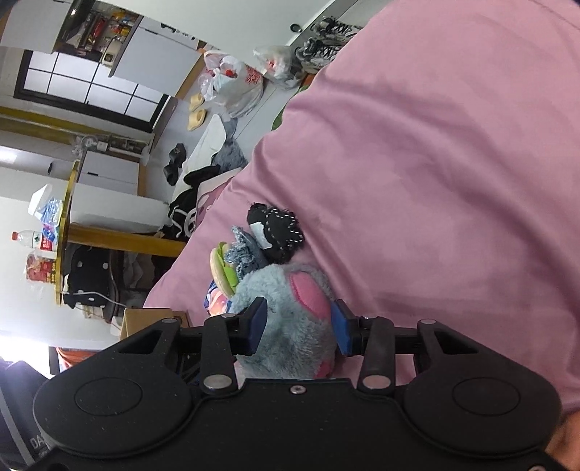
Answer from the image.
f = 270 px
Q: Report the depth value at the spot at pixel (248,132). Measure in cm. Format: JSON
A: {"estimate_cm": 112.4}
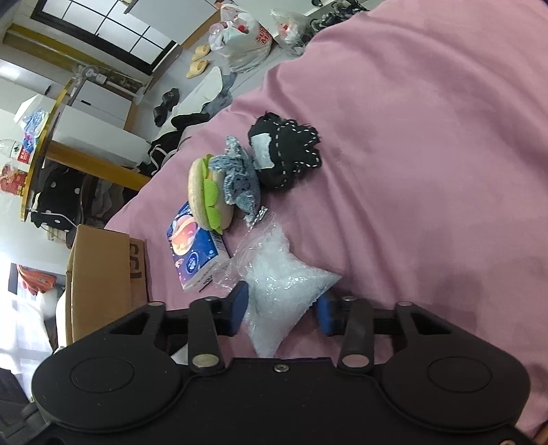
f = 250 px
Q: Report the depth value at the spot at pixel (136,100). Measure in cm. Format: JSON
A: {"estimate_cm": 214.3}
